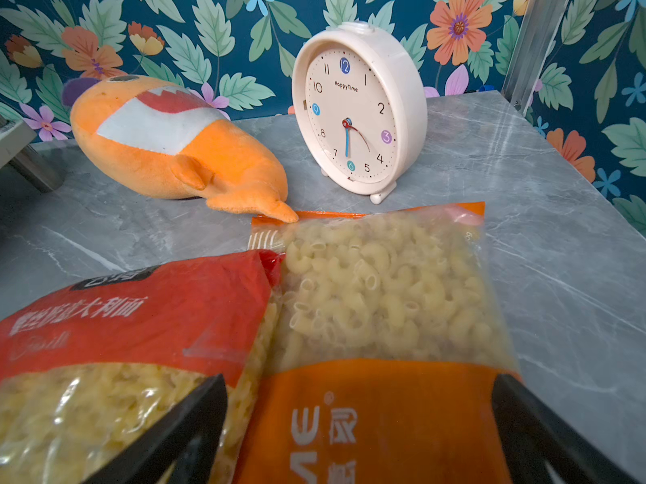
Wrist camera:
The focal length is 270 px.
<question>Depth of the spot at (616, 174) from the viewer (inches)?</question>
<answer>Somewhere near 10.2 inches.</answer>
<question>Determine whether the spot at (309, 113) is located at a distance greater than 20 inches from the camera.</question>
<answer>no</answer>
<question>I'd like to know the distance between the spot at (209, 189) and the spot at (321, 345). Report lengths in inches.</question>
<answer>~6.4 inches</answer>
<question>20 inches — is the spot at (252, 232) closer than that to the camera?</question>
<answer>yes</answer>
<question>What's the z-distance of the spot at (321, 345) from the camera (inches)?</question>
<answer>About 5.6 inches from the camera.</answer>
